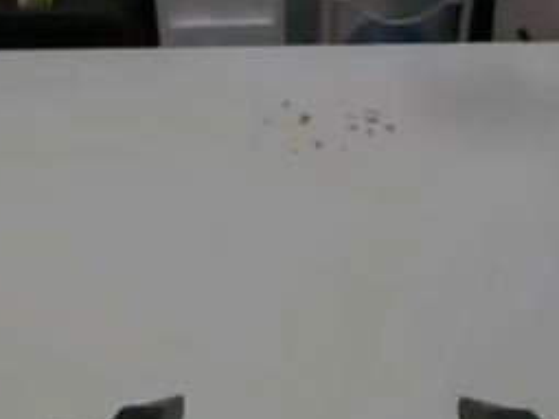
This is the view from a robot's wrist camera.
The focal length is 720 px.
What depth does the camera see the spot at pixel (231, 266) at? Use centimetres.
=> 43.9
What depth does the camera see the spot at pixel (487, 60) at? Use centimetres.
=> 68.0
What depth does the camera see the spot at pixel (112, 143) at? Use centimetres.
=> 56.5
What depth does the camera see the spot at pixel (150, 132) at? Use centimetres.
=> 57.7
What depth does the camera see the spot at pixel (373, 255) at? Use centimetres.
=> 44.4
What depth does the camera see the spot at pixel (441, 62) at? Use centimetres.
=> 67.7
